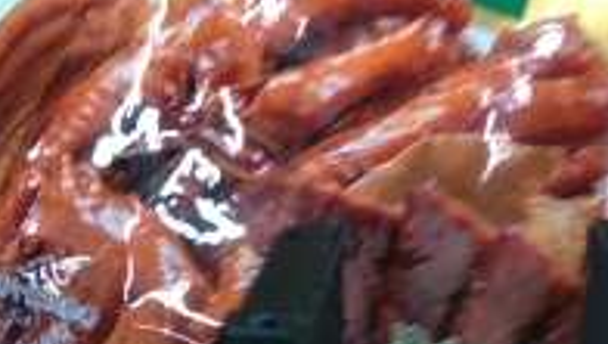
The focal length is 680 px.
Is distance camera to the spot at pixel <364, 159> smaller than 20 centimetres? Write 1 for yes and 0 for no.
1
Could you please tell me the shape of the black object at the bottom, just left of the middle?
Blocky, roughly four-sided
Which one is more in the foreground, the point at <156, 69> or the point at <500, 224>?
the point at <500, 224>
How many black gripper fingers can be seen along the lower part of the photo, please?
Two
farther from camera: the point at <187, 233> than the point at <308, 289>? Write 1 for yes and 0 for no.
1
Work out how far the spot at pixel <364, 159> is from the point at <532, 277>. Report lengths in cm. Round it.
3 centimetres
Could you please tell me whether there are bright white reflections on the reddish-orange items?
Yes, bright white reflections can be seen on their shiny surface.
